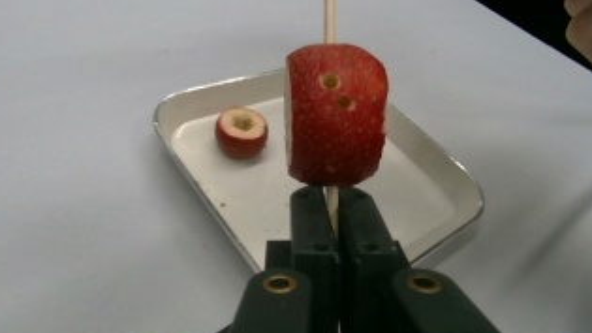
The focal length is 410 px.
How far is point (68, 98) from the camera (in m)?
0.235
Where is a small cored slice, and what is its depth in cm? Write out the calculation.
Position in the image: (241, 132)
Edge pixels: (215, 133), (265, 133)
Apparent size = 265 - 215 = 50 px
Physical size ≈ 2.7 cm
Depth = focal length × physical size / apparent size = 410 × 2.7 / 50 = 22.1 cm
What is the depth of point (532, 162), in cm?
30.2
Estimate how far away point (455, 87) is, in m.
0.352
